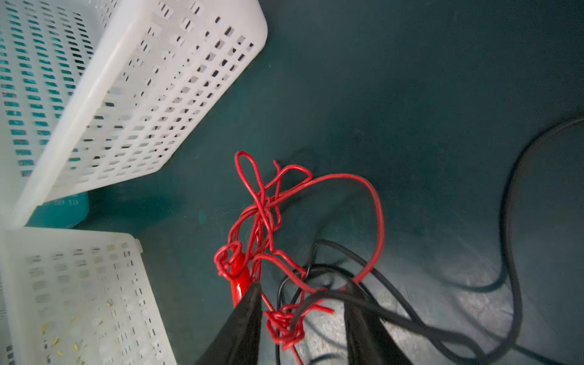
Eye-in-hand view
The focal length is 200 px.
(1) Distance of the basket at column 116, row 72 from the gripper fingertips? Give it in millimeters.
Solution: 127
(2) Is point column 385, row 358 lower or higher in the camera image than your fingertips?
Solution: lower
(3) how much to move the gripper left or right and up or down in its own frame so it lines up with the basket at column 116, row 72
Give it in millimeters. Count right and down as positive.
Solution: (-84, -85)
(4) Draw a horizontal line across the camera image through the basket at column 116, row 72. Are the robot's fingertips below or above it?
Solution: below
